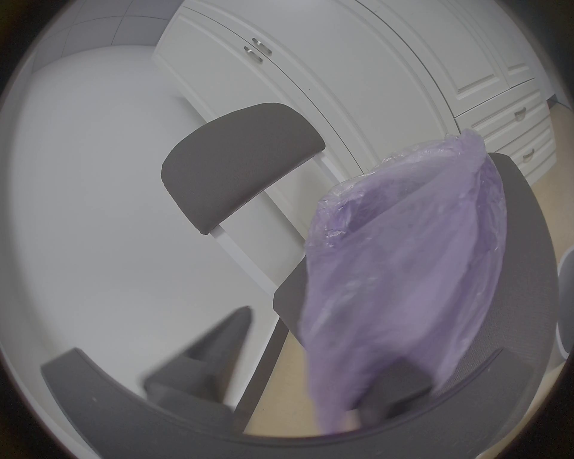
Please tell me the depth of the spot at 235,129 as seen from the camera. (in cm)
The spot at 235,129 sits about 29.5 cm away.
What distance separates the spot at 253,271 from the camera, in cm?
The depth is 29.7 cm.
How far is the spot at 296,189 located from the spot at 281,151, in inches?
They're about 12.9 in apart.
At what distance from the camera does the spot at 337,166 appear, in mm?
Roughly 535 mm from the viewpoint.
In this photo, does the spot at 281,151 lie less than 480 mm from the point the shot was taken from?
yes
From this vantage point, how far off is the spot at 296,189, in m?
Close to 0.649 m.
